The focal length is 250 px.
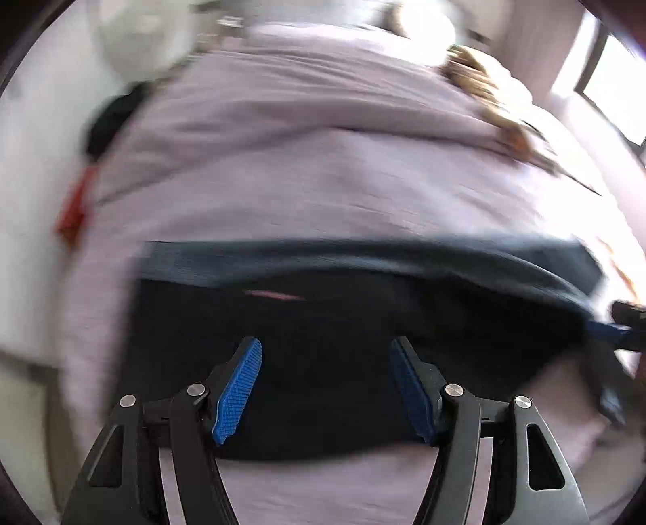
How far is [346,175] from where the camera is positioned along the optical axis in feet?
0.95

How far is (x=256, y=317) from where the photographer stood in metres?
0.20

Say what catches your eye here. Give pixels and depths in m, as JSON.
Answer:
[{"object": "lilac bedspread", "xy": [323, 170], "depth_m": 0.293}, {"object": "grey-blue waistband", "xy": [363, 254], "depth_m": 0.243}]

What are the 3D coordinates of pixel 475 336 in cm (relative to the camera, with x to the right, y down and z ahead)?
(15.7, 6.4, 22.1)

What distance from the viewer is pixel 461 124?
0.37 m

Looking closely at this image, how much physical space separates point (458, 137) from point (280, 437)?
541mm

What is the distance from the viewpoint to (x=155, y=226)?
0.24 metres

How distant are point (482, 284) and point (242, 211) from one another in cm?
27.7

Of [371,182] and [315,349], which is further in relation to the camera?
[371,182]

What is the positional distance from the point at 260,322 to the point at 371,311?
0.10 meters

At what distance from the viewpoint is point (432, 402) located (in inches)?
2.71

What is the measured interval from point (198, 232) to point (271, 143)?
0.17 meters

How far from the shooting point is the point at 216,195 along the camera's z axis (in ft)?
0.86

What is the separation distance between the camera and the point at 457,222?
0.29 meters

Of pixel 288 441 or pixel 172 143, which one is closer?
pixel 288 441

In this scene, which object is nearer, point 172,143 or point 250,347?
point 250,347

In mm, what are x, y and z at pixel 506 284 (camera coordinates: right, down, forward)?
(215, 12, 238)

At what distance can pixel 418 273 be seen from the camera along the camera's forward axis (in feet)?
0.79
